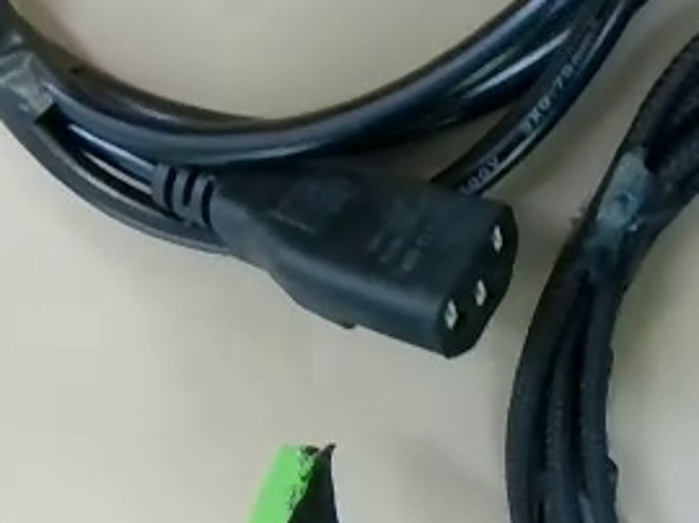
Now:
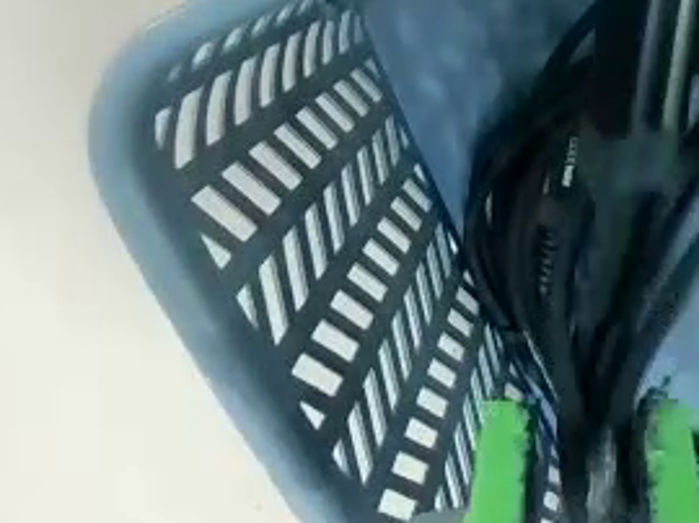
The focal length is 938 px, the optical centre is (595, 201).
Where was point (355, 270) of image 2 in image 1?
out of view
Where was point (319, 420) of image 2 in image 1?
out of view
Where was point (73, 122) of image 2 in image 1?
out of view
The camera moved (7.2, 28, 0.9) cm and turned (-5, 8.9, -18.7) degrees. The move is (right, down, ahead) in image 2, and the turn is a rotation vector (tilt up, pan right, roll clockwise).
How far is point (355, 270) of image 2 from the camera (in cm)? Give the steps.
Same point in image 1: out of view, so can't triangulate
Estimated depth ≈ 20.2 cm
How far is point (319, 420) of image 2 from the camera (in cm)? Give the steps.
Same point in image 1: out of view, so can't triangulate
Estimated depth ≈ 16.8 cm
